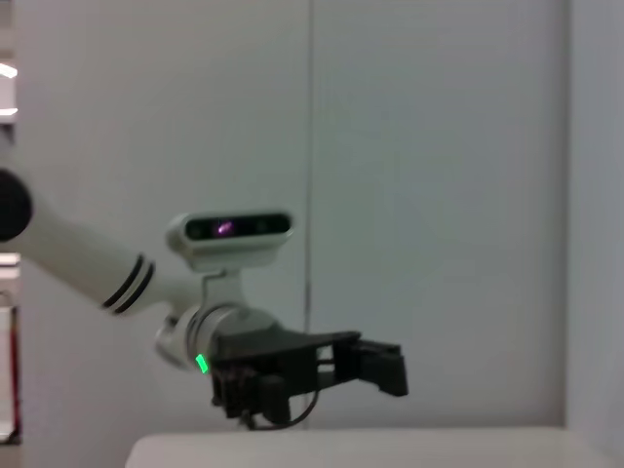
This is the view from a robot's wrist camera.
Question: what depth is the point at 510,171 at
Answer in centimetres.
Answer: 80.1 centimetres.

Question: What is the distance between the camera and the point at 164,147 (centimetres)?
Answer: 73.4 centimetres.

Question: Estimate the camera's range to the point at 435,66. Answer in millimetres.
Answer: 775 millimetres.

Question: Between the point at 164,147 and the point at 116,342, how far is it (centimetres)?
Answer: 25.1 centimetres.

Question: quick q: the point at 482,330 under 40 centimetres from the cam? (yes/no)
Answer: No.

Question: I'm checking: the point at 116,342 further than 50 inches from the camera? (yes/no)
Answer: No.

